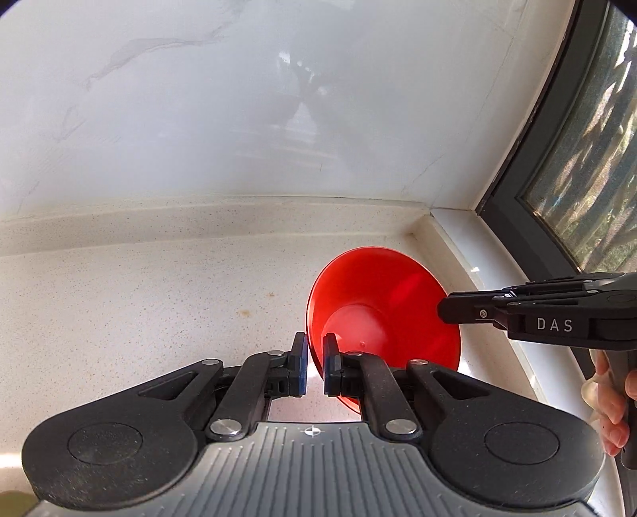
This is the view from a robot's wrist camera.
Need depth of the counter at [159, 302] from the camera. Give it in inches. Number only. 10.5
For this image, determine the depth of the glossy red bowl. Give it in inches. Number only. 8.0
